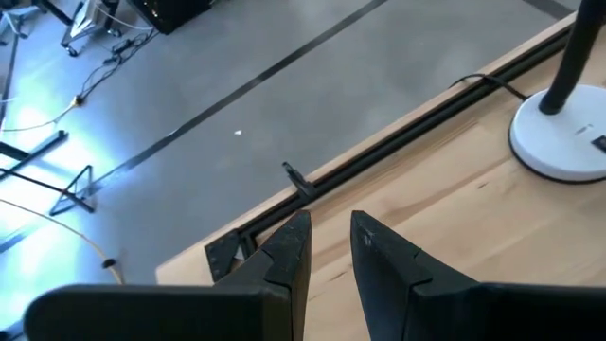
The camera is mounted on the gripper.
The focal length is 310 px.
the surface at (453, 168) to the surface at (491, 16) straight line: 5.1 feet
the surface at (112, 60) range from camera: 9.0 feet
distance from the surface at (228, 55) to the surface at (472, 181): 6.9 feet
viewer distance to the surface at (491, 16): 5.1 feet
